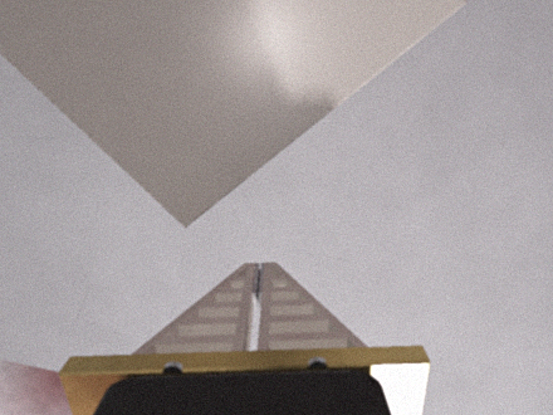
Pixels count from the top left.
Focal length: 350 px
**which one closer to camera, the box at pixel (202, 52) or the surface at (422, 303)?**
the box at pixel (202, 52)

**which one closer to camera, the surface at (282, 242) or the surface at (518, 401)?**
the surface at (282, 242)

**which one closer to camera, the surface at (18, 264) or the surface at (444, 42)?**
the surface at (444, 42)

